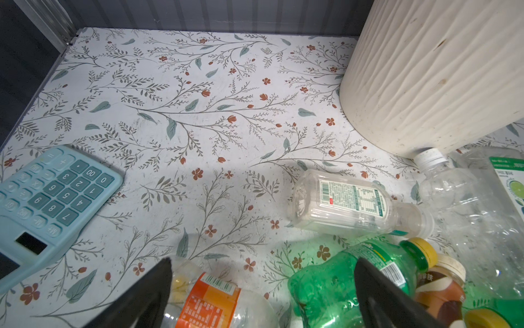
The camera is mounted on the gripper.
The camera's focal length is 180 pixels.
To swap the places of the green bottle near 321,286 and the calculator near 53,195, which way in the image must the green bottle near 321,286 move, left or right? Left
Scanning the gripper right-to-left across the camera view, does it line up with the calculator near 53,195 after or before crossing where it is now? After
